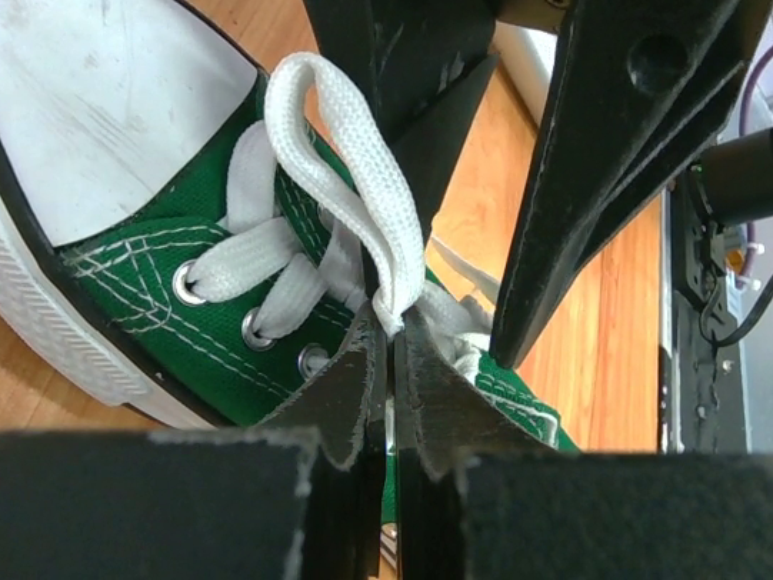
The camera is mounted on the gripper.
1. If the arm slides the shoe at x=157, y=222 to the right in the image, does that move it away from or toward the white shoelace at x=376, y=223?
toward
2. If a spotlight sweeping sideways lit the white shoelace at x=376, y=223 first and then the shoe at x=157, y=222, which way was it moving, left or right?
left
